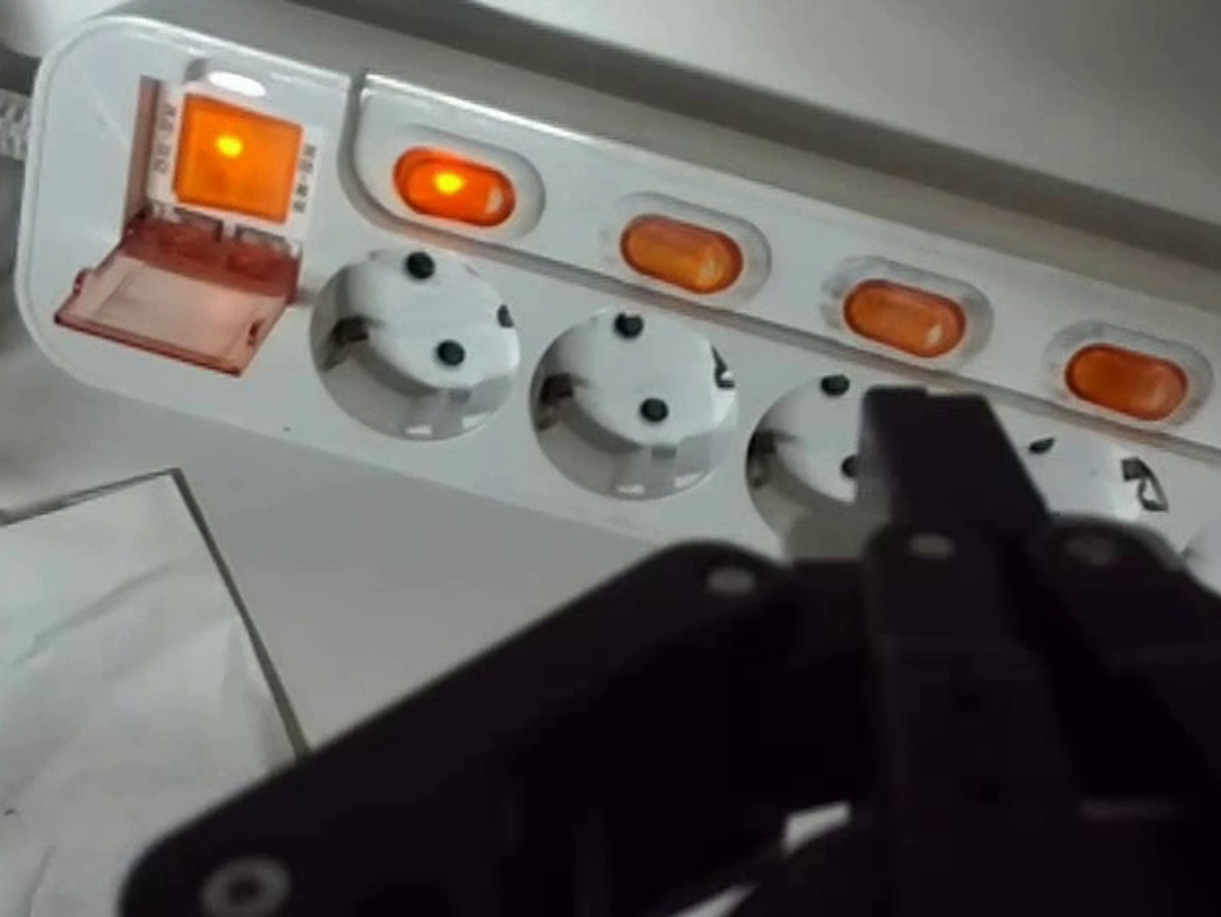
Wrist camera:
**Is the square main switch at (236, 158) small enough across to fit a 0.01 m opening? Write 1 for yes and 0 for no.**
0

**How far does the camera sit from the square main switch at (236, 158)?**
About 25.9 cm.

